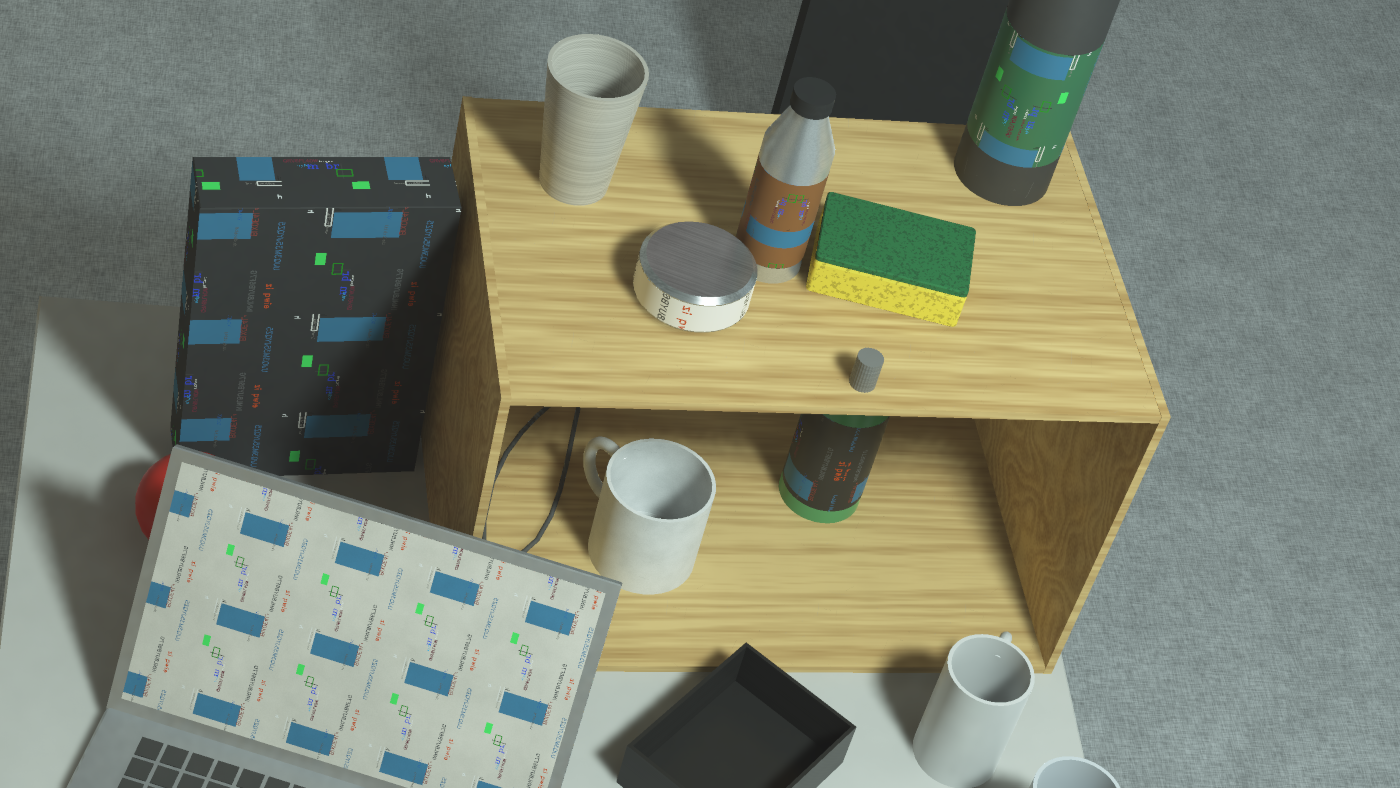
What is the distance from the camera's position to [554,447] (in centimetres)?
221.8

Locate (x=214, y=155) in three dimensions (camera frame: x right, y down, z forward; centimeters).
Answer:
(-60.4, -29.7, 337.4)

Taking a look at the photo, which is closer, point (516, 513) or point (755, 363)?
point (755, 363)

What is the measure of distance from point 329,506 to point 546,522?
28.8 cm

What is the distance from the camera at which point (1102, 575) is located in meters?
3.175

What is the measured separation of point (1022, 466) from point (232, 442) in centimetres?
63.7

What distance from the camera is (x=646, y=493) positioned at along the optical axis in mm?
2167

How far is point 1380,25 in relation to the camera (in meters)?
4.068

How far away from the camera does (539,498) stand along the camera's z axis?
217.6 cm

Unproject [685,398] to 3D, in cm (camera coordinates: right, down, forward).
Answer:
(-1.0, 0.3, 186.8)

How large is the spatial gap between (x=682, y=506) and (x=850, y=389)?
0.975 ft

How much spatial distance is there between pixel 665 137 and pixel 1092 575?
1.531ft

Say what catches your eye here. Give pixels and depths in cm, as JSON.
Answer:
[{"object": "can", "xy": [694, 277], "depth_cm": 190.2}, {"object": "bottle", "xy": [789, 182], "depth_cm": 189.6}]

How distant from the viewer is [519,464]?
7.209ft

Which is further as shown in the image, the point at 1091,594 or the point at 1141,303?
the point at 1141,303

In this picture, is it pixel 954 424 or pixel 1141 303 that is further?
pixel 1141 303

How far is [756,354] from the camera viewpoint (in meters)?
1.912

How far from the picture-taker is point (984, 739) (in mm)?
2021
